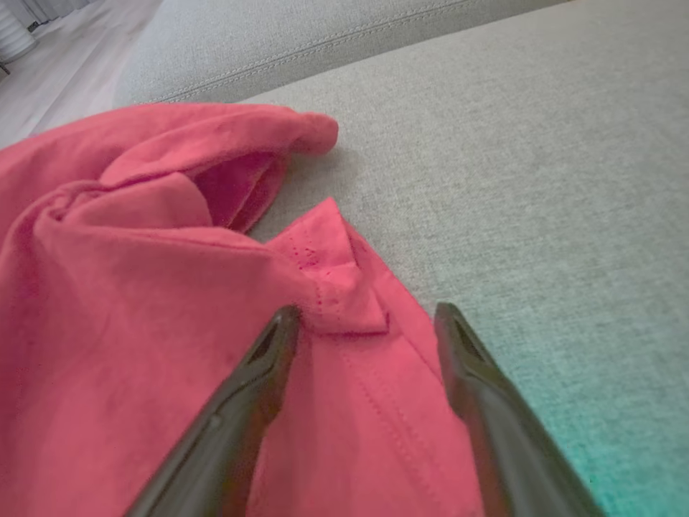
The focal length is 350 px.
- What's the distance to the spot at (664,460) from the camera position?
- The spot at (664,460) sits about 2.9in away.
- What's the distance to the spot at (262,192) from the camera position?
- The spot at (262,192) sits about 6.5in away.
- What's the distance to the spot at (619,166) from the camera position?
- The spot at (619,166) sits about 5.0in away.
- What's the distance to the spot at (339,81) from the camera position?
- The spot at (339,81) sits about 9.2in away.
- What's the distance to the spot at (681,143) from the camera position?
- The spot at (681,143) sits about 5.0in away.
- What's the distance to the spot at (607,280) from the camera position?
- The spot at (607,280) sits about 4.0in away.
